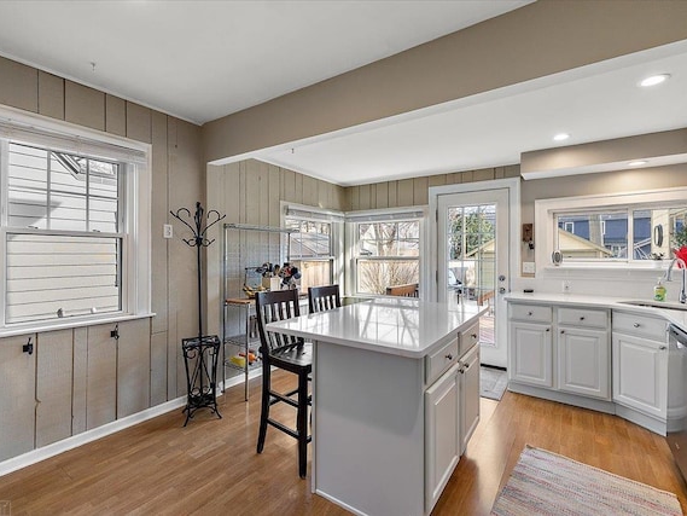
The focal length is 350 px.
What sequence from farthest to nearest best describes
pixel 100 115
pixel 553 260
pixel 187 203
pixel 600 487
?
pixel 553 260 > pixel 187 203 > pixel 100 115 > pixel 600 487

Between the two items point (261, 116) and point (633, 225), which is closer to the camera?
point (261, 116)

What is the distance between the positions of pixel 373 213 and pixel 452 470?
3.48 metres

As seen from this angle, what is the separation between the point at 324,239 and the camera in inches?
191

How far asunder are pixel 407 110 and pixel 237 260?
7.34 ft

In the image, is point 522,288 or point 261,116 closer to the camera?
point 261,116

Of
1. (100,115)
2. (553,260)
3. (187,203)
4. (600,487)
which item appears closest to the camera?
(600,487)

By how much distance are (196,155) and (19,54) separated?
126cm

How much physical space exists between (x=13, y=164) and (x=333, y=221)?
3377mm

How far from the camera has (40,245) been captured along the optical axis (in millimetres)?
2259

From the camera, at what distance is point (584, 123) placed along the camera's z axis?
277 cm

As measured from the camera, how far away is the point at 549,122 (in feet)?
9.05

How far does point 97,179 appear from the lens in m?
2.55

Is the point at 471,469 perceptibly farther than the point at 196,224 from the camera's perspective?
No

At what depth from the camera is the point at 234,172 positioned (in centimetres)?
345

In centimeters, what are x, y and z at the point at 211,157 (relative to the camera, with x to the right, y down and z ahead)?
(-117, -89, 308)

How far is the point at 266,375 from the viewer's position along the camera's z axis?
90.0 inches

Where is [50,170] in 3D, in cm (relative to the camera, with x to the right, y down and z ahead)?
(-195, -58, 231)

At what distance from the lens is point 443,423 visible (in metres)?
1.77

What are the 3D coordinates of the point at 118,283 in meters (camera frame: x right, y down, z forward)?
(-1.74, 0.20, 2.69)

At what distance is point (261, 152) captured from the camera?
279cm

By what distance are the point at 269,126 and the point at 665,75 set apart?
8.21 ft

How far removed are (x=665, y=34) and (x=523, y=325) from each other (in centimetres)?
244
